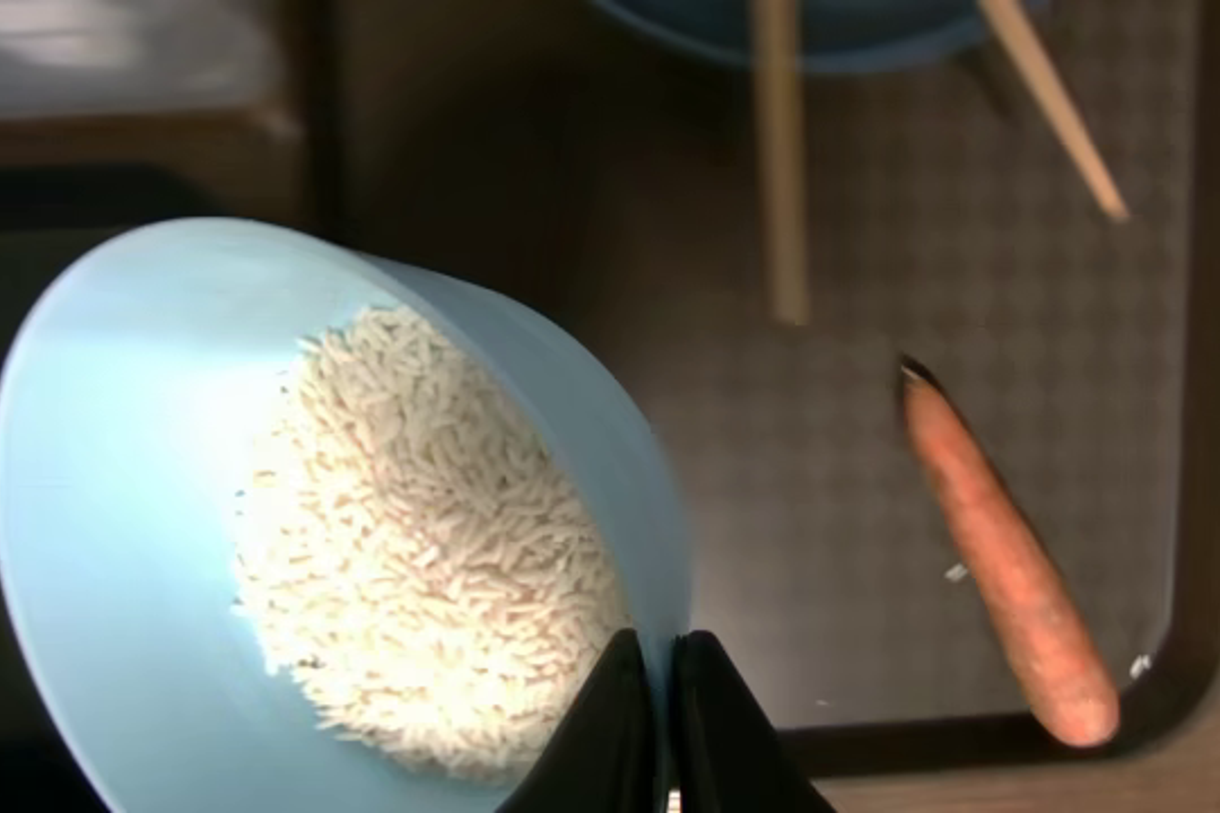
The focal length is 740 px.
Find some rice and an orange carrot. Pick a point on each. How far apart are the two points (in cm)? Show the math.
Rice: at (432, 601), depth ≈ 12.3 cm
Orange carrot: at (1060, 669), depth ≈ 22.6 cm
Gap across the image ≈ 17.0 cm
Depth gap = 22.6 − 12.3 = 10.3 cm
Total distance = √(gap across the image² + depth gap²) = √(17.0² + 10.3²) = 19.9 cm
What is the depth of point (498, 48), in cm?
22.3
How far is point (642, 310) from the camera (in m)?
0.234
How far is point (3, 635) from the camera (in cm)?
22.9
